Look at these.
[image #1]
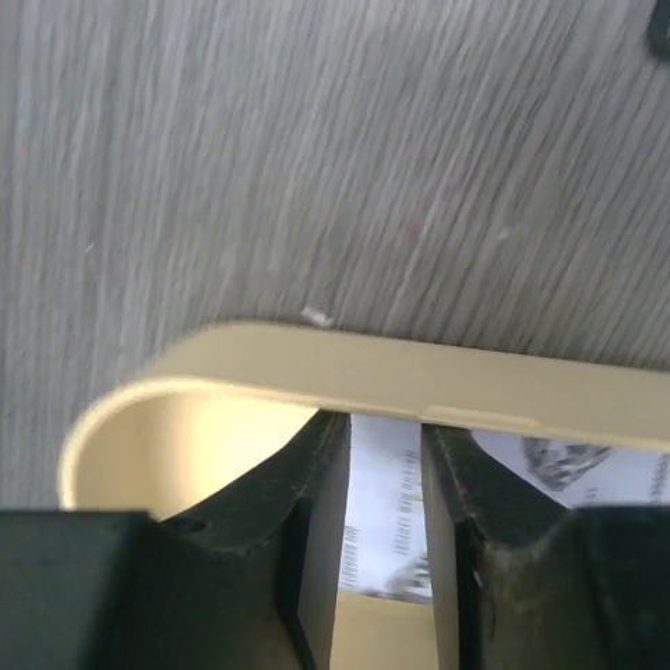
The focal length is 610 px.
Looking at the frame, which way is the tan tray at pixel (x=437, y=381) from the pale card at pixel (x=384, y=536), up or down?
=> up
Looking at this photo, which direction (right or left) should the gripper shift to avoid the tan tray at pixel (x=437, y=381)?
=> left
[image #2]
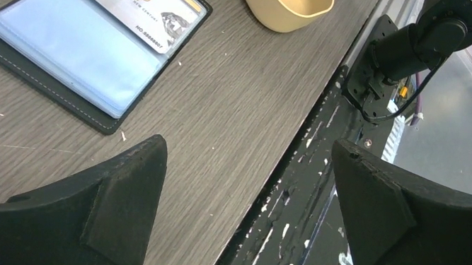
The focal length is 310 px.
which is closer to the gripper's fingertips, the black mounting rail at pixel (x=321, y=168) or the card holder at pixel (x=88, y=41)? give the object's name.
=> the card holder
